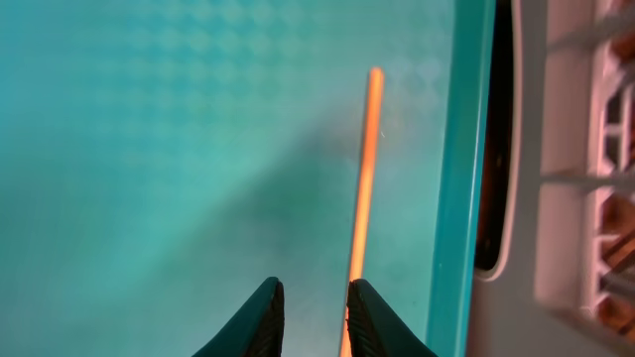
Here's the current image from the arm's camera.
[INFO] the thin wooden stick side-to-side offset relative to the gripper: right by 34 mm
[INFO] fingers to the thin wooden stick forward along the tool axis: 117 mm
